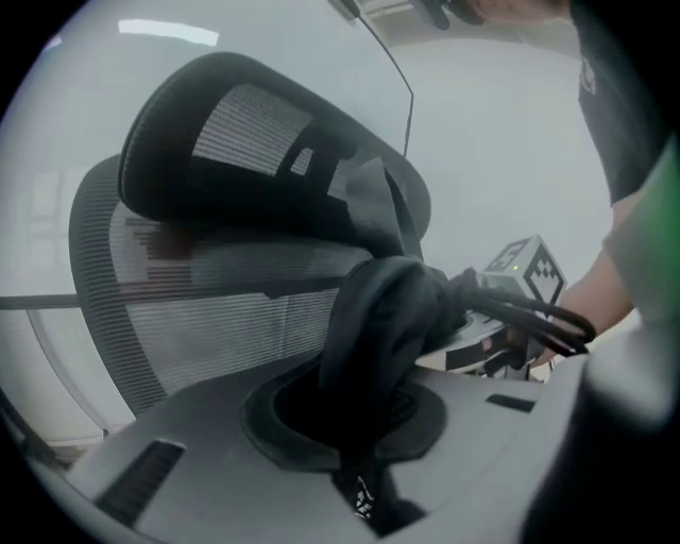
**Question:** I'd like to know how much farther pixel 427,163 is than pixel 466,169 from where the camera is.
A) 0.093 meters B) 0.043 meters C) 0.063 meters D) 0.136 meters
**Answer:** A) 0.093 meters

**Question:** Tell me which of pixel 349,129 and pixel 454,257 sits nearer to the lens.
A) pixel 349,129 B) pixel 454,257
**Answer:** A) pixel 349,129

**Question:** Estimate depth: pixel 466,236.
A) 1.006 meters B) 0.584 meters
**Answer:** B) 0.584 meters

